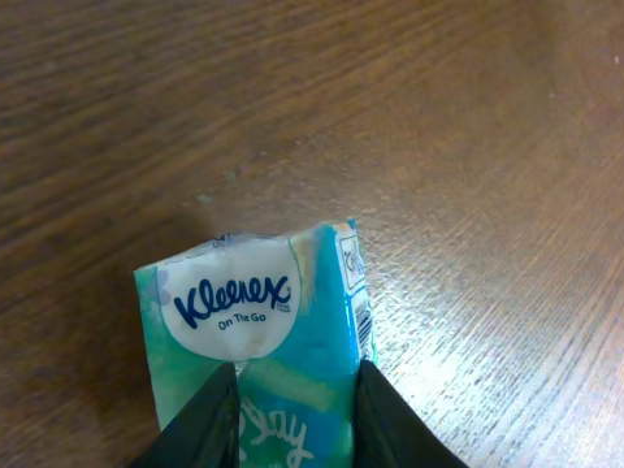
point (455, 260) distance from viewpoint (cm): 17.3
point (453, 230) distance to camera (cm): 17.4
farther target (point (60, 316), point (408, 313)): point (408, 313)
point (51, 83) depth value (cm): 10.4
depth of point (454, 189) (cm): 17.8
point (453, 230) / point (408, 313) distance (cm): 4.2
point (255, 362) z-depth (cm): 8.6
